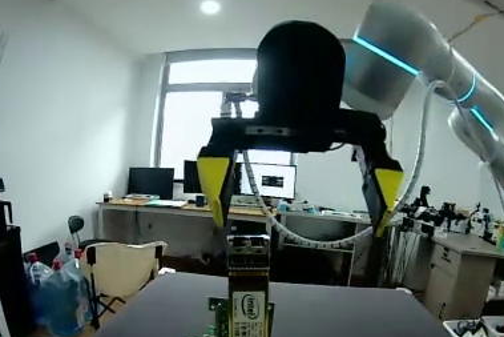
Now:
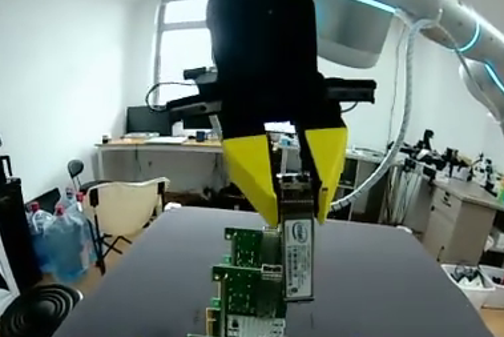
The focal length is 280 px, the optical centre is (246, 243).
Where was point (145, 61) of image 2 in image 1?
[148, 122]
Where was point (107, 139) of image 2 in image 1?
[108, 197]
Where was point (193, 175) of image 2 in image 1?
[192, 240]
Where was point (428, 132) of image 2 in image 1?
[425, 189]
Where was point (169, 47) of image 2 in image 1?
[172, 108]
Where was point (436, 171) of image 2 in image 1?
[434, 227]
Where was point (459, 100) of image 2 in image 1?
[452, 152]
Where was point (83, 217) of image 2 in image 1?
[79, 274]
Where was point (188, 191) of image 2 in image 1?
[186, 256]
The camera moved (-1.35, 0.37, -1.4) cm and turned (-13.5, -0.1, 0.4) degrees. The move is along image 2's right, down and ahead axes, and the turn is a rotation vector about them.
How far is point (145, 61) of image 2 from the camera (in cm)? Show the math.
Match in image 1: (148, 122)
Lens distortion: too large to triangulate
Depth ≈ 269.1 cm
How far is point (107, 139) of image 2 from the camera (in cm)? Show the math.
Match in image 1: (108, 197)
Lens distortion: too large to triangulate
Depth ≈ 246.9 cm
